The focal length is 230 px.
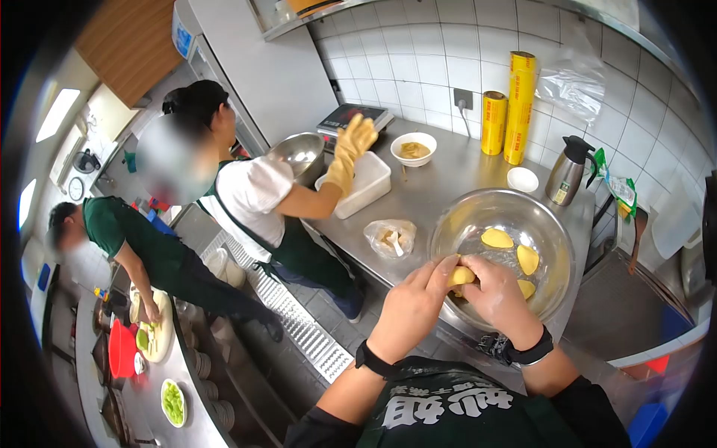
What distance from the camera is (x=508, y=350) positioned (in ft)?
0.810

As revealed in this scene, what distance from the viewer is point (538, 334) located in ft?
0.688

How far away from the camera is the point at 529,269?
0.560m

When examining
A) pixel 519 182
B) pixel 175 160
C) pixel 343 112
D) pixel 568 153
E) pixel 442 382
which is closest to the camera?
pixel 442 382

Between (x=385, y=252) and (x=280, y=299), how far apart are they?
1.301 meters

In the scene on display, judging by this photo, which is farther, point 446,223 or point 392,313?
point 446,223

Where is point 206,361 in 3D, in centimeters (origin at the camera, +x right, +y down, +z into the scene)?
(-97.5, 78.6, 92.2)

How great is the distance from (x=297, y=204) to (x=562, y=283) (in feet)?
2.376

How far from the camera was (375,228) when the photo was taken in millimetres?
681

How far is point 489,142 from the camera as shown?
812 millimetres

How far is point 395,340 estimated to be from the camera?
25.2cm

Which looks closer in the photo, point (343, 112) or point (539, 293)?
point (539, 293)

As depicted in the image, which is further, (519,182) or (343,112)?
(343,112)

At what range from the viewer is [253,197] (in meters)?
0.491

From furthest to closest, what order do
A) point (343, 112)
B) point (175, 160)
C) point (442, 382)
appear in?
point (343, 112) > point (175, 160) > point (442, 382)

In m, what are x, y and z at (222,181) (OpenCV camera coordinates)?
(-0.367, -0.115, 0.473)

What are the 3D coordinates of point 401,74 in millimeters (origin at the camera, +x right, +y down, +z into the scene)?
(143, -730, 911)

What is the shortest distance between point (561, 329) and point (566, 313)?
48 millimetres

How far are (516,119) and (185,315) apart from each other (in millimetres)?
2228

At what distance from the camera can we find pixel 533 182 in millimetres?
647

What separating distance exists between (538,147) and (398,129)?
0.691m

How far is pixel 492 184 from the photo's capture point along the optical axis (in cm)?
92.3

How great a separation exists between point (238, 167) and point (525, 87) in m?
0.869
